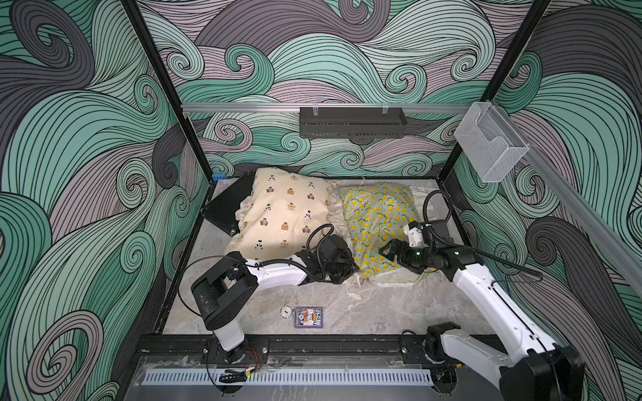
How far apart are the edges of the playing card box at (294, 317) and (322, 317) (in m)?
0.095
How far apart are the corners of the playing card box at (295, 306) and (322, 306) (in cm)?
9.2
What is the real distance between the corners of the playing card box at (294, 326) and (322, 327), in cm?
9.2
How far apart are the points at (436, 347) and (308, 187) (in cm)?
68.4
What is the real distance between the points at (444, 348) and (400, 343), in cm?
16.2
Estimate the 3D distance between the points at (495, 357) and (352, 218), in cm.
59.3
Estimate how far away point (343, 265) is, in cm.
75.5
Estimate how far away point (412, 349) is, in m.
0.737
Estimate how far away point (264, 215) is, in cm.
90.8
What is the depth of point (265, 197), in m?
0.949
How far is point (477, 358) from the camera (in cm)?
52.3
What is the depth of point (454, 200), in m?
1.189
